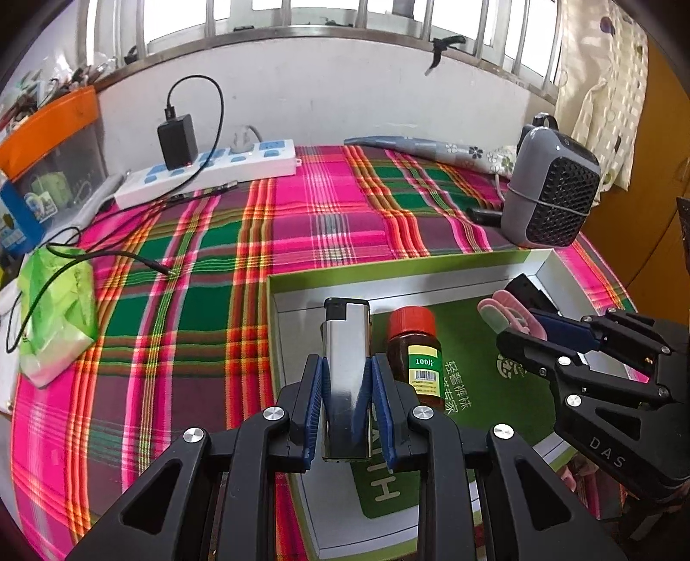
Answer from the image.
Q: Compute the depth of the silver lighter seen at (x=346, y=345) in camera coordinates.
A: about 4.7 in
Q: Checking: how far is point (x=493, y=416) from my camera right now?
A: about 5.1 in
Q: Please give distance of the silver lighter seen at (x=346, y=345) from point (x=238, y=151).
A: about 11.7 in
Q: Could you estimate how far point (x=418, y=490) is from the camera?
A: about 4.1 in
